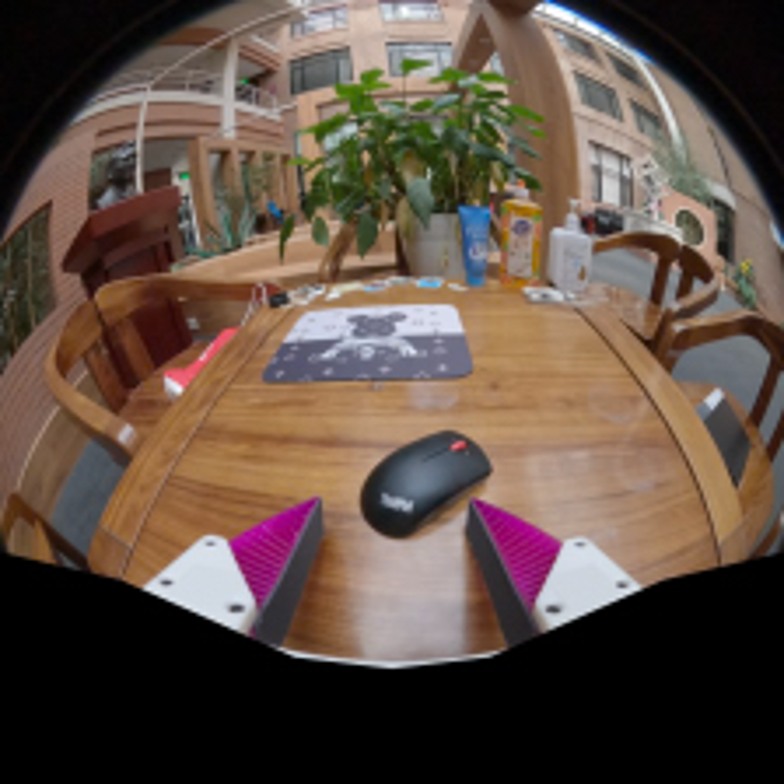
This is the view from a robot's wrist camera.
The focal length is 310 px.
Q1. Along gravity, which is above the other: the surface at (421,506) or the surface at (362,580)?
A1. the surface at (421,506)

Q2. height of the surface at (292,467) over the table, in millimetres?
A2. about 0 millimetres

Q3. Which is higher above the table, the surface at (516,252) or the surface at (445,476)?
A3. the surface at (516,252)

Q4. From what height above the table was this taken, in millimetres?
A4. about 195 millimetres

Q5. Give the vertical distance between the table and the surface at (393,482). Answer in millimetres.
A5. about 27 millimetres

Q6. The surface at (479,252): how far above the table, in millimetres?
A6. about 63 millimetres

